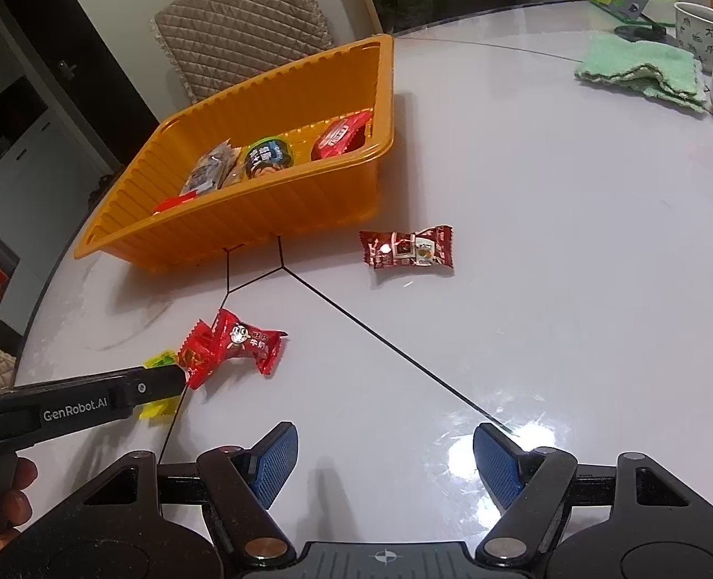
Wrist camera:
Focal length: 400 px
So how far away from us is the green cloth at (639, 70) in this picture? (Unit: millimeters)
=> 256 millimeters.
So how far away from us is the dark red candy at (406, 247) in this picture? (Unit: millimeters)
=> 230 millimeters.
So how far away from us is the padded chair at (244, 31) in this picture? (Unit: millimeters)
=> 931 millimeters.
